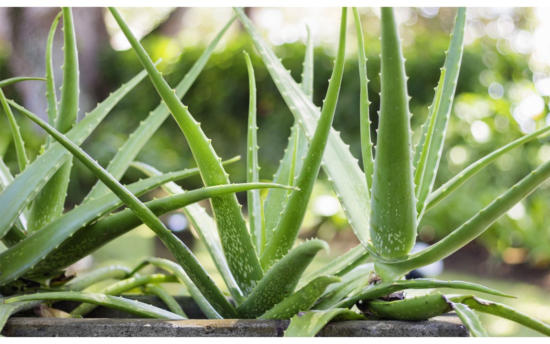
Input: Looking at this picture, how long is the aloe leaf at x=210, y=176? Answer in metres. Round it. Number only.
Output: 0.50
